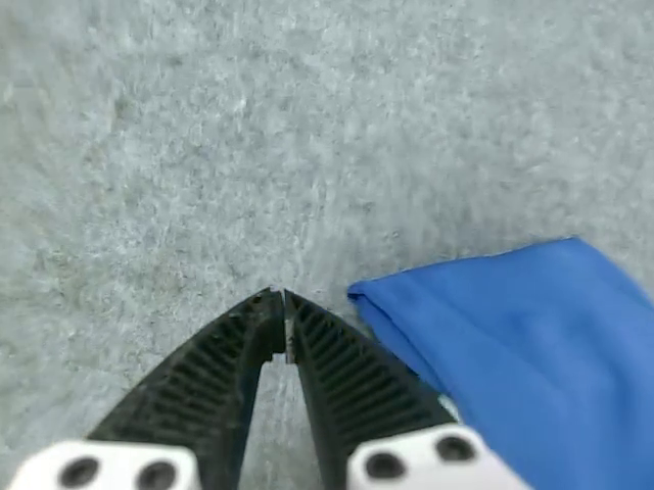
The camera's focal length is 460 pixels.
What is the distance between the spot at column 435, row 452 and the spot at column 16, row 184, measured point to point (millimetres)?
210 mm.
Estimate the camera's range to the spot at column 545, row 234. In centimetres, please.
26.0 cm.
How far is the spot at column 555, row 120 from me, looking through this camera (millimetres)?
271 mm.
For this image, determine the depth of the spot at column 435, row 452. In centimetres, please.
7.6 cm.
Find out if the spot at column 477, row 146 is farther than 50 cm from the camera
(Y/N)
N.
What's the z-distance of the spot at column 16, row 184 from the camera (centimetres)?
20.7 cm.
